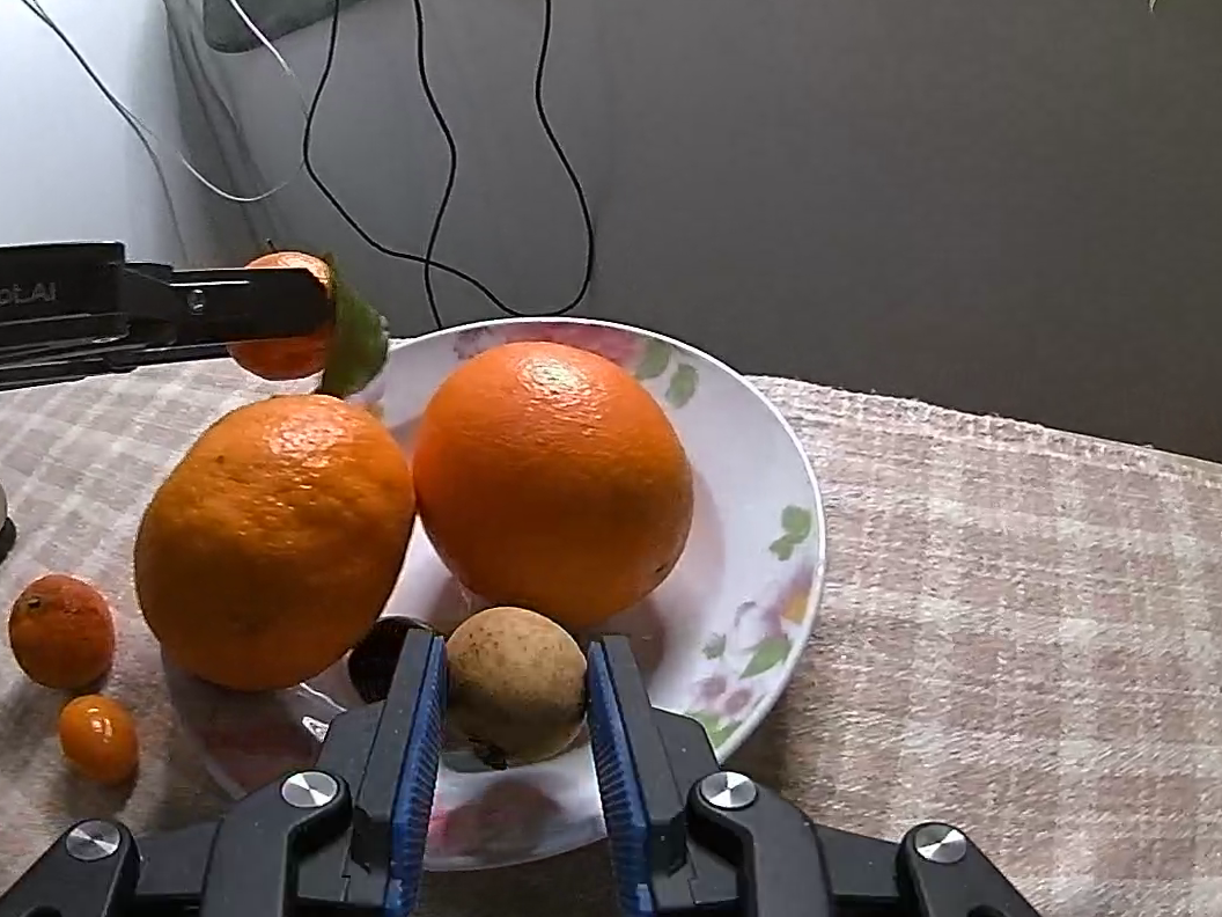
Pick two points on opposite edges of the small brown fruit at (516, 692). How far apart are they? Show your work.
Actual size ~ 2.8 cm
Edge pixels: (516, 608), (516, 767)
Apparent size = 767 - 608 = 159 px
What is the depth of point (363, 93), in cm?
50.5
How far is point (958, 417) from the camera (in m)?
0.213
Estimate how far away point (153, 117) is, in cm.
54.8
